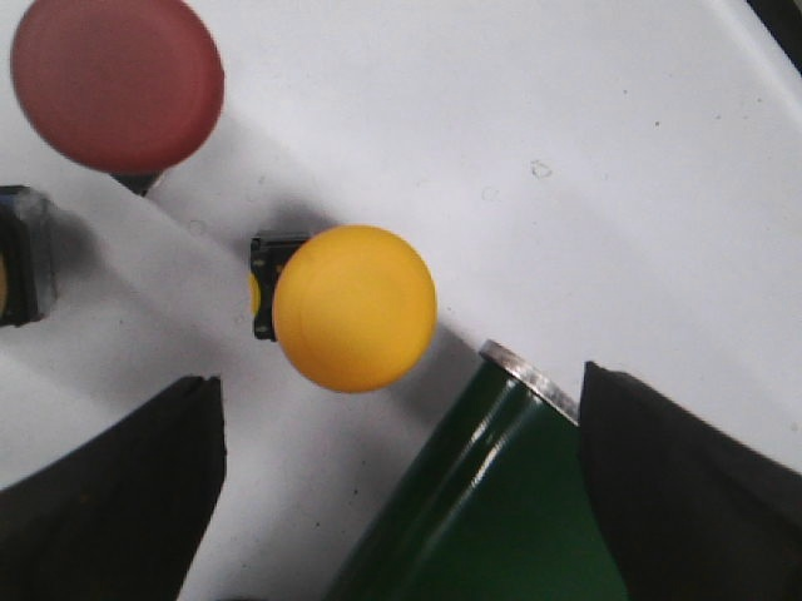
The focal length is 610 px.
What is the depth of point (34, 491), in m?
0.072
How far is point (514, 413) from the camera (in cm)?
16.2
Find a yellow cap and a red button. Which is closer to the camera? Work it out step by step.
Yellow cap: pixel (355, 303), depth ≈ 14.1 cm
Red button: pixel (118, 78), depth ≈ 12.0 cm
Depths: 12.0 < 14.1
Closer to the camera: red button
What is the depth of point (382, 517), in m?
0.165
